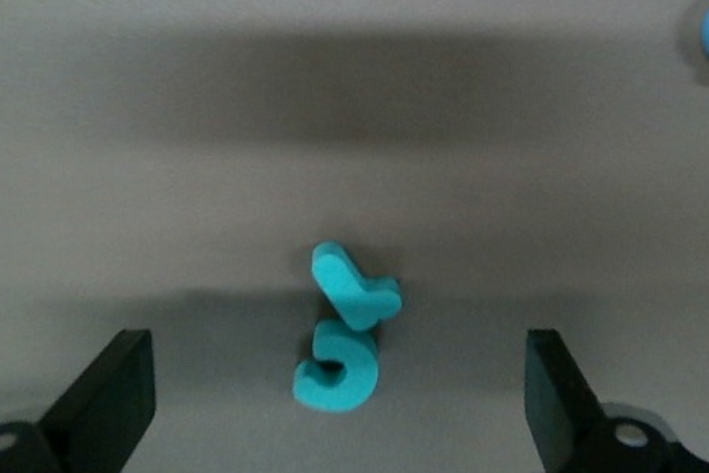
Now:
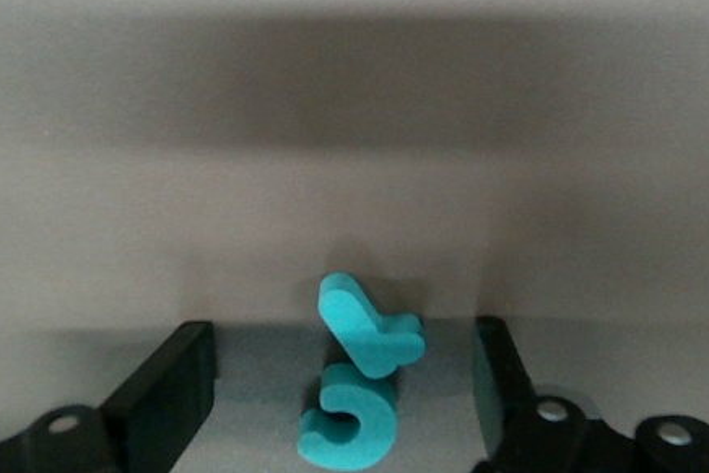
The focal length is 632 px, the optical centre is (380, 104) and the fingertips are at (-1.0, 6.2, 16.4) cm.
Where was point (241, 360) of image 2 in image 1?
[243, 318]
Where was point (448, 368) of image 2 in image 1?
[422, 321]
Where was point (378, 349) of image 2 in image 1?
[362, 306]
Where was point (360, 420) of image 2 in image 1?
[346, 366]
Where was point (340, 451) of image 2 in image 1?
[330, 394]
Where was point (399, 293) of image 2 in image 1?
[378, 258]
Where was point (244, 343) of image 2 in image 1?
[246, 303]
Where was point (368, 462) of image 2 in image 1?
[354, 403]
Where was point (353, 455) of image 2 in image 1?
[341, 398]
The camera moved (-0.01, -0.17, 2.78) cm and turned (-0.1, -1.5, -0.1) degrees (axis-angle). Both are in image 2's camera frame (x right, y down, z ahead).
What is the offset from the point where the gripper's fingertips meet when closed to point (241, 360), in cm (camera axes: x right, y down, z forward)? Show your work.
Match in image 1: (243, 318)
Lens distortion: small
With the camera's turn undone = (243, 318) rotated by (0.1, 1.5, 0.1) degrees = (260, 315)
Disparity in y = 315 - 360 = -45 px
Pixels from centre = 315 - 104 = 211 px
Depth = (focal length * move down - pixels from centre * move ahead) / disparity = (632 * (-0.17) - 211 * 2.78) / (-45) = (-107.44 - 586.58) / (-45) = -694.02 / (-45) = 15.4 cm
Right of the camera = (x - centre x) * depth / focal length = (241 - 380) * 15.4 / 632 = -3.4 cm
Down from the camera = (y - centre y) * depth / focal length = (360 - 104) * 15.4 / 632 = 6.2 cm
Offset = (right, down, depth) - fingertips = (-3.4, 6.2, 15.4) - (-1.0, 6.2, 16.4) = (-2.4, 0.0, -1.0) cm
Between the fingers? maybe
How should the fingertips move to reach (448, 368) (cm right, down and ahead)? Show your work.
Match in image 1: (422, 321)
Lens distortion: small
With the camera's turn undone = (422, 321) rotated by (0.1, 1.5, 0.1) degrees = (438, 320)
Disparity in y = 320 - 368 = -48 px
Pixels from centre = 320 - 104 = 216 px
Depth = (focal length * move down - pixels from centre * move ahead) / disparity = (632 * (-0.17) - 216 * 2.78) / (-48) = (-107.44 - 600.48) / (-48) = -707.92 / (-48) = 14.7 cm
Right of the camera = (x - centre x) * depth / focal length = (448 - 380) * 14.7 / 632 = 1.6 cm
Down from the camera = (y - centre y) * depth / focal length = (368 - 104) * 14.7 / 632 = 6.1 cm
Offset = (right, down, depth) - fingertips = (1.6, 6.1, 14.7) - (-1.0, 6.2, 16.4) = (2.6, -0.1, -1.7) cm
Between the fingers? maybe
